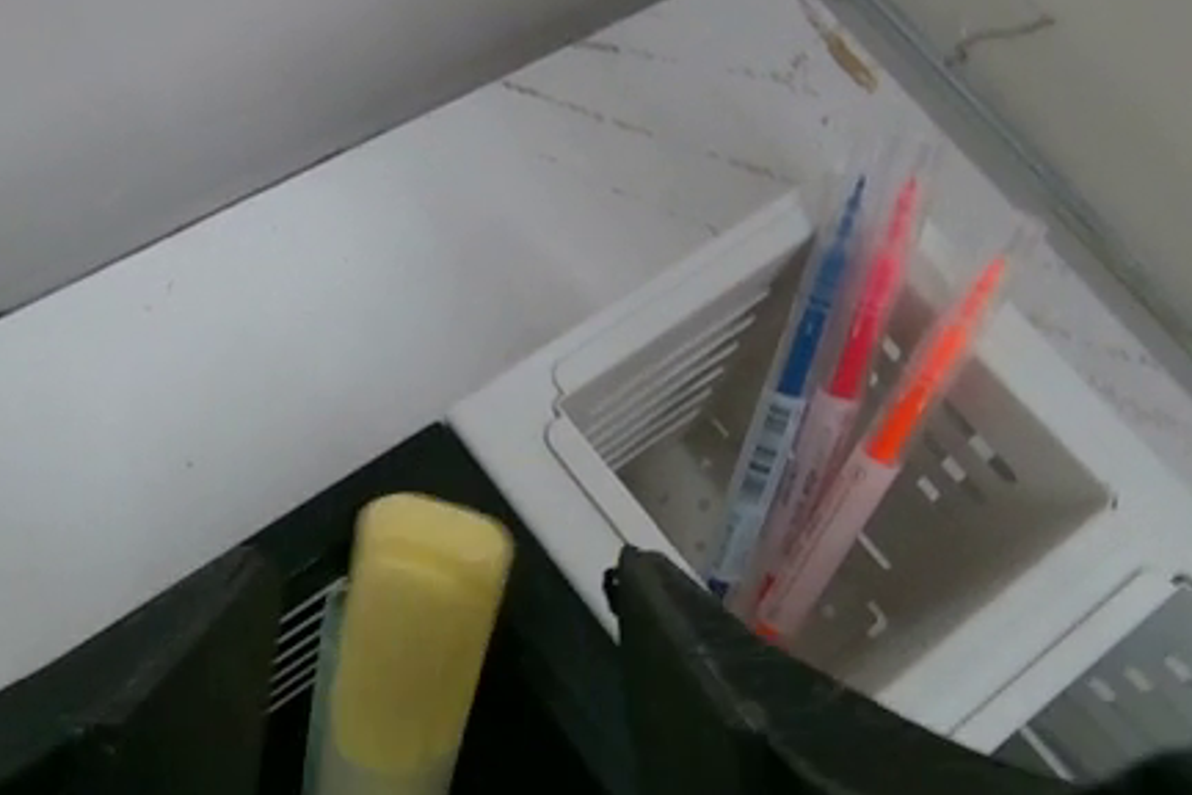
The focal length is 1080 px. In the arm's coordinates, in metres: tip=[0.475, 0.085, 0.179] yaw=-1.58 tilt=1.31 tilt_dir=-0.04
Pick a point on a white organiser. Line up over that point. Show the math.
White organiser: at (1041, 572)
Where the gripper would land: (439, 606)
Gap right in the picture: about 0.108 m
Gap up in the picture: about 0.011 m
Picture right, in the arm's axes = (cos(yaw), sin(yaw)) = (cos(-1.58), sin(-1.58)) = (-0.009, -1.000)
Picture up, in the arm's axes = (-sin(yaw), cos(yaw)) = (1.000, -0.009)
Move = gap right * picture right + gap up * picture up = 0.108 * (-0.009, -1.000) + 0.011 * (1.000, -0.009) = (0.010, -0.108) m
Goal = tip + move = (0.475, 0.085) + (0.010, -0.108) = (0.485, -0.023) m
Distance to move = sqrt(0.010^2 + (-0.108)^2) = 0.108 m
Lined up before the move (within 0.02 m)? 0.108 >= 0.02, so no
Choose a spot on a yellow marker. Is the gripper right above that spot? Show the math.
Yellow marker: at (404, 655)
Where the gripper would land: (439, 606)
Gap right in the picture: about -0.005 m
Gap up in the picture: about -0.006 m
Picture right, in the arm's axes = (cos(yaw), sin(yaw)) = (cos(-1.58), sin(-1.58)) = (-0.009, -1.000)
Picture up, in the arm's axes = (-sin(yaw), cos(yaw)) = (1.000, -0.009)
Move = gap right * picture right + gap up * picture up = -0.005 * (-0.009, -1.000) + (-0.006) * (1.000, -0.009) = (-0.006, 0.005) m
Goal = tip + move = (0.475, 0.085) + (-0.006, 0.005) = (0.469, 0.090) m
Distance to move = sqrt((-0.006)^2 + 0.005^2) = 0.008 m
Lined up (within 0.02 m)? 0.008 < 0.02, so yes
